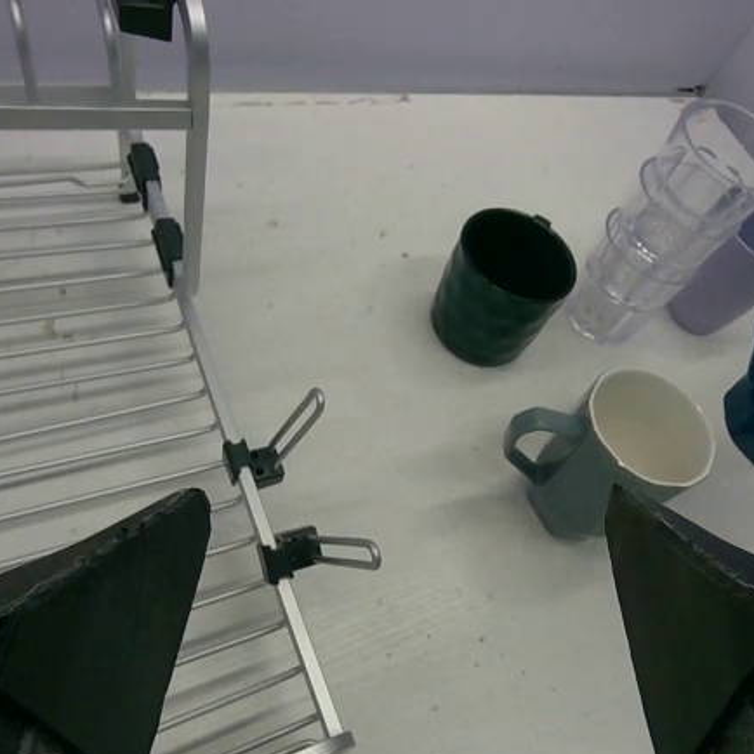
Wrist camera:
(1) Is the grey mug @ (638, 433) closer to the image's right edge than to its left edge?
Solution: yes
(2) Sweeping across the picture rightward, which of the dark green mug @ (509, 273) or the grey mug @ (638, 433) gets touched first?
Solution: the dark green mug
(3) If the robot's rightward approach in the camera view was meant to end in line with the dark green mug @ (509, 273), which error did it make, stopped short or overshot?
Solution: stopped short
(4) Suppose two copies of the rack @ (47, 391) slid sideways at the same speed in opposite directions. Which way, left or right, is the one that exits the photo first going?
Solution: left
